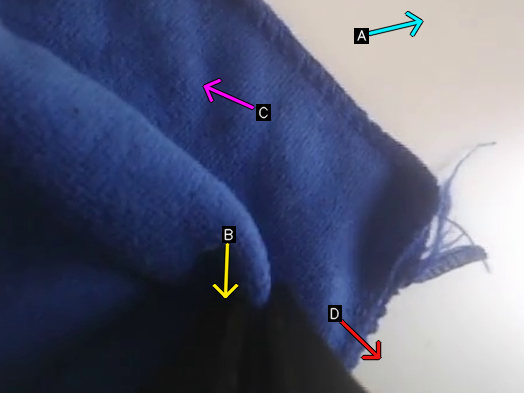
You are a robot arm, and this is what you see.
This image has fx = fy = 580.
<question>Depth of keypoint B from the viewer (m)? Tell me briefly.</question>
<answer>0.109 m, roughly.</answer>
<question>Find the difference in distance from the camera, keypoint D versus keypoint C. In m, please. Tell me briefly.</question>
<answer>Something like 0.022 m.</answer>
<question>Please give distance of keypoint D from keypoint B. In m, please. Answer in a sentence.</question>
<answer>My estimate is 0.060 m.</answer>
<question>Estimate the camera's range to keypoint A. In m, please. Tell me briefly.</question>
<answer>Maybe 0.170 m.</answer>
